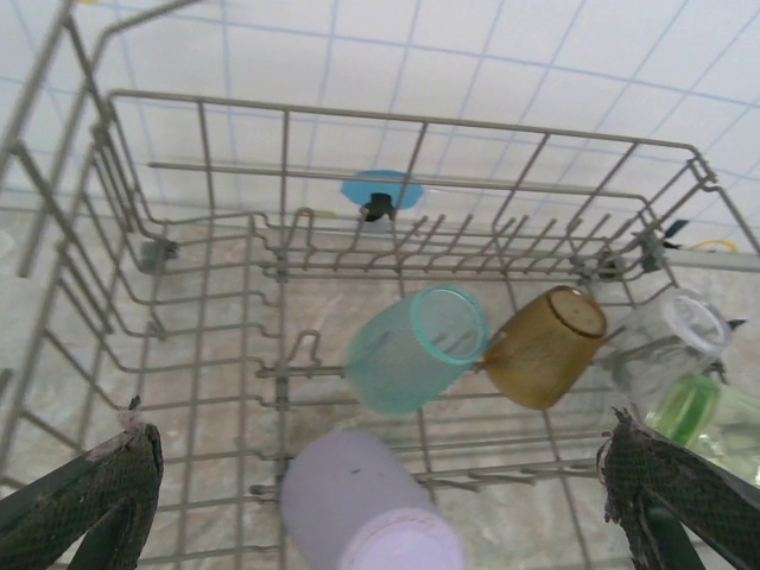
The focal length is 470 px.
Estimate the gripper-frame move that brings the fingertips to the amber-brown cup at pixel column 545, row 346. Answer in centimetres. Right: 12 centimetres, down: 12 centimetres, forward: 21 centimetres
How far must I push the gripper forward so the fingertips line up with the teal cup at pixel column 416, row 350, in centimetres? 16 centimetres
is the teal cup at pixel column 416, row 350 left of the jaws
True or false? False
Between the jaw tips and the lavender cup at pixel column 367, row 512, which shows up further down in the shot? The lavender cup at pixel column 367, row 512
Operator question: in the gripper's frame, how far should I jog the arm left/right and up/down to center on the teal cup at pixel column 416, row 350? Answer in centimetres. Right: 2 centimetres, down: 9 centimetres
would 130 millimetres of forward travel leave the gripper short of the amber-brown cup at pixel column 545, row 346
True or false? True
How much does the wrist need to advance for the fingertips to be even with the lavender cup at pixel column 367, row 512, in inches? 3 inches
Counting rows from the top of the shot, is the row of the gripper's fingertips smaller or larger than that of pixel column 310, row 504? Smaller
